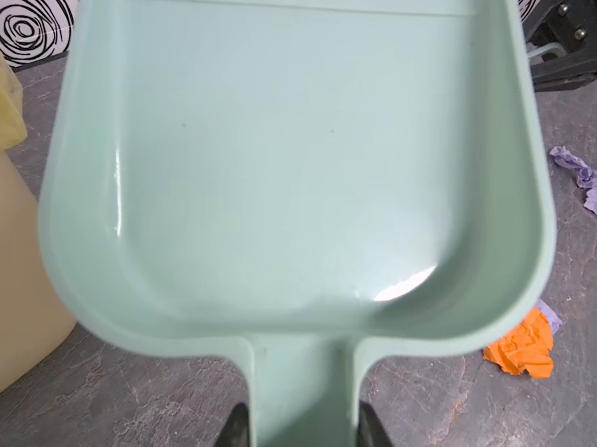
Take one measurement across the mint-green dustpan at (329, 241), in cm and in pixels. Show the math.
Actual size ≈ 13.5 cm
Opposite edges: (39, 223), (552, 256)
Size in the image = √((552 − 39)² + (256 − 223)²) = 514 px
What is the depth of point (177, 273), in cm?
11.9
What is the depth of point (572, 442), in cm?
30.3
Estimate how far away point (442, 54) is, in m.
0.13
